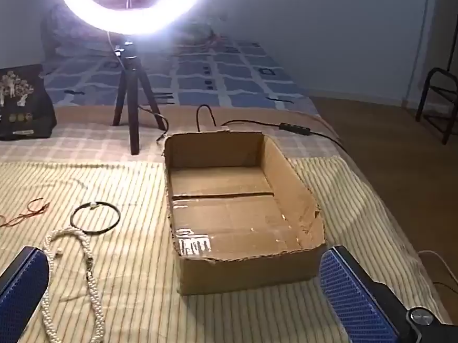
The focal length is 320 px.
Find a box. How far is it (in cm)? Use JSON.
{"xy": [245, 219], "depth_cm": 43.2}
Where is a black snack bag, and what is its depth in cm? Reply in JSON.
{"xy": [6, 103], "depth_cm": 59.7}
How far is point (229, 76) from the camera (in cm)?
108.2
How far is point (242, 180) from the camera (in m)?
0.507
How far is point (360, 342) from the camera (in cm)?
7.2
